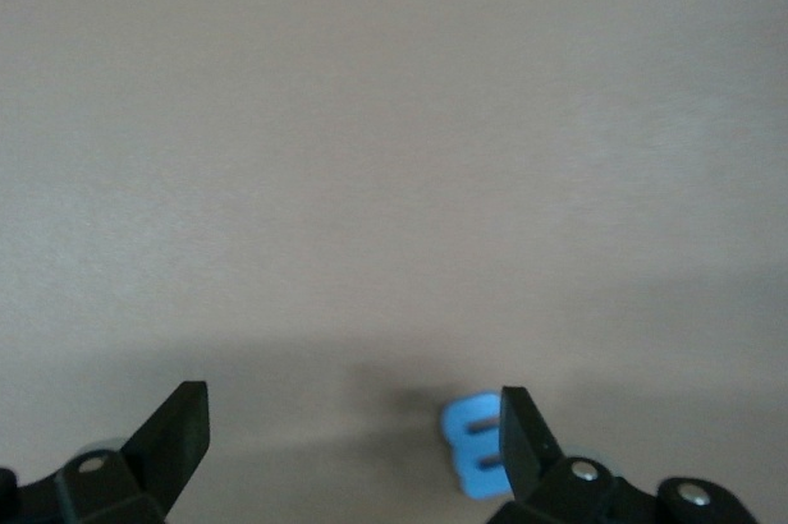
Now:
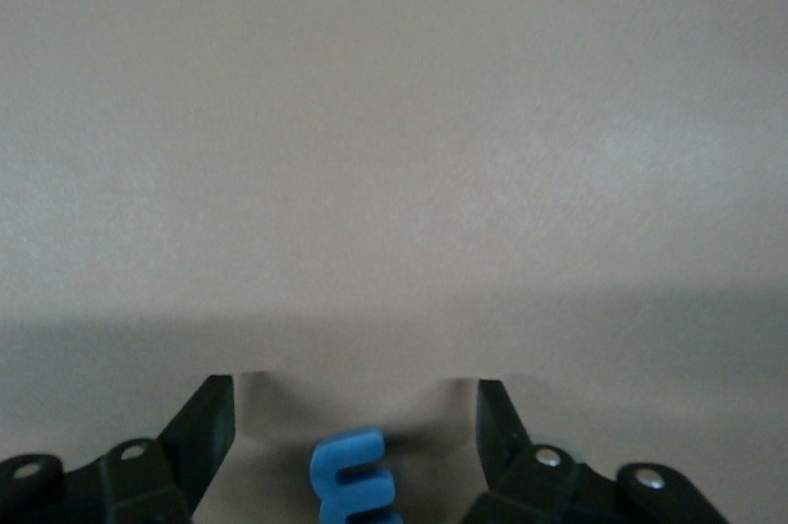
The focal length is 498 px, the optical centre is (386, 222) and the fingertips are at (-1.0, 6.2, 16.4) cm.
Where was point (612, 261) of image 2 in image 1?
[674, 245]
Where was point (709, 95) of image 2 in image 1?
[752, 87]
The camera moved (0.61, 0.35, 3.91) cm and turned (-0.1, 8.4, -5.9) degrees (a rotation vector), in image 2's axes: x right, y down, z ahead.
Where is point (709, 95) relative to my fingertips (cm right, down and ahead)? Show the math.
Same point in image 1: (752, 87)
Lens distortion: small
Without the rotation = (752, 87) rotated by (0.1, -8.4, 5.9) degrees = (660, 130)
Parallax in x = 660 − 709 = -49 px
Pixels from centre = 660 − 386 = 274 px
Depth = (focal length × move right − pixels from centre × move ahead) / parallax = (498 × 0.61 − 274 × 3.91) / (-49) = (303.78 − 1071.34) / (-49) = -767.56 / (-49) = 15.7 cm
Right of the camera = (x − centre x) × depth / focal length = (709 − 386) × 15.7 / 498 = 10.2 cm
Down from the camera = (y − centre y) × depth / focal length = (95 − 222) × 15.7 / 498 = -4.0 cm
Offset = (right, down, depth) − fingertips = (10.2, -4.0, 15.7) − (-1.0, 6.2, 16.4) = (11.2, -10.2, -0.7) cm
Between the fingers? no
